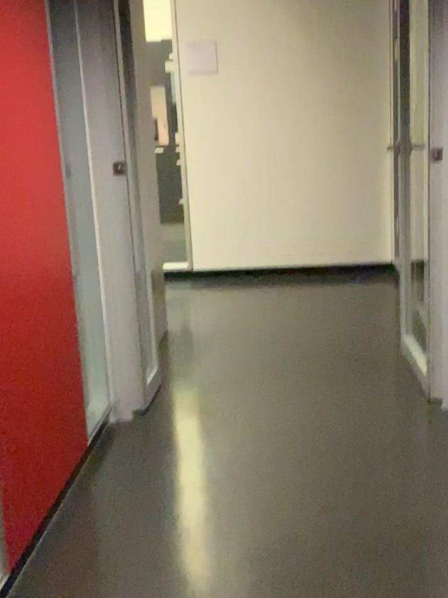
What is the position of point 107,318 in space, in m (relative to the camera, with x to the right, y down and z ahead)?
(-0.49, 0.08, 4.30)

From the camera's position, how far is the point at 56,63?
3924 millimetres

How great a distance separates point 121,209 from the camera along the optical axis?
448cm

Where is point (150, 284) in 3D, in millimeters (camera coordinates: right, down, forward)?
(-365, -68, 4995)

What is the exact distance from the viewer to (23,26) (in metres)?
3.11

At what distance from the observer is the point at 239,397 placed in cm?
453

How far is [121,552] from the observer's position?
302 cm

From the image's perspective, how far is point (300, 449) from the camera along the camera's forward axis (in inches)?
151

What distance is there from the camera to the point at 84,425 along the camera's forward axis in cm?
400

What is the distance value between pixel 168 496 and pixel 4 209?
45.5 inches

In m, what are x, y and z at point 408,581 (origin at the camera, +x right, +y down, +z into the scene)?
(0.51, 0.79, 2.73)

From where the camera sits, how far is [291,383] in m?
4.70

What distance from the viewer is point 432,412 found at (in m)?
4.15
